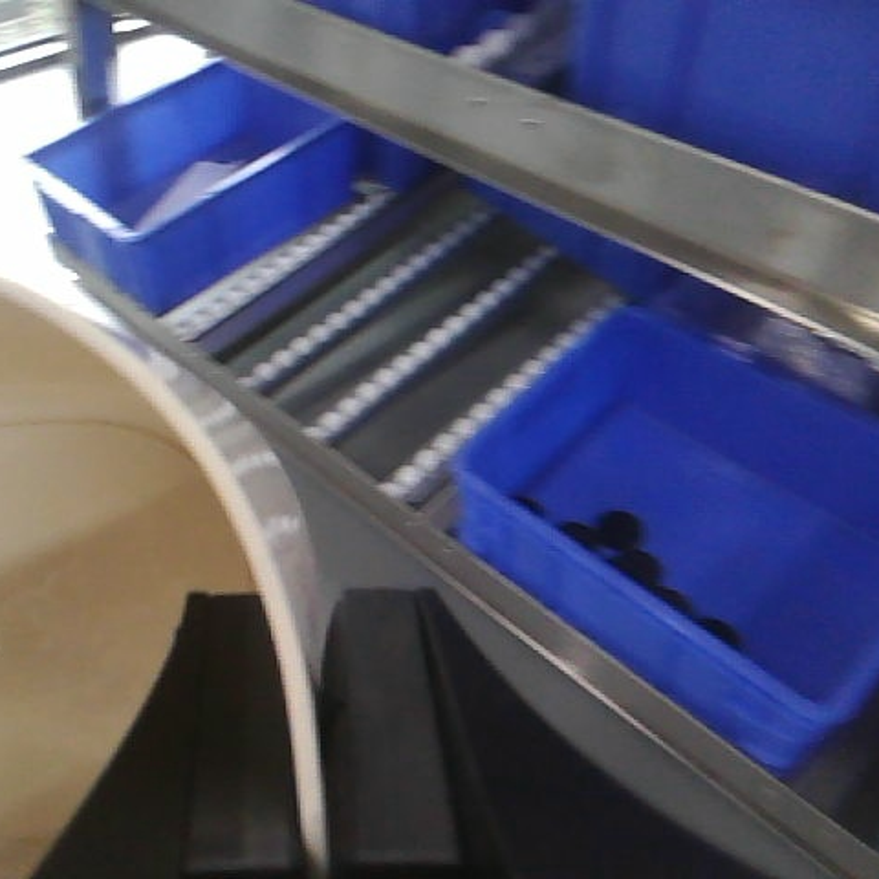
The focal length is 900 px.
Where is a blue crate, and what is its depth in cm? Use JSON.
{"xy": [760, 484], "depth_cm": 126.4}
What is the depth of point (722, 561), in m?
1.17
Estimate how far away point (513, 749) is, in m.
0.08
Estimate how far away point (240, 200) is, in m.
1.40
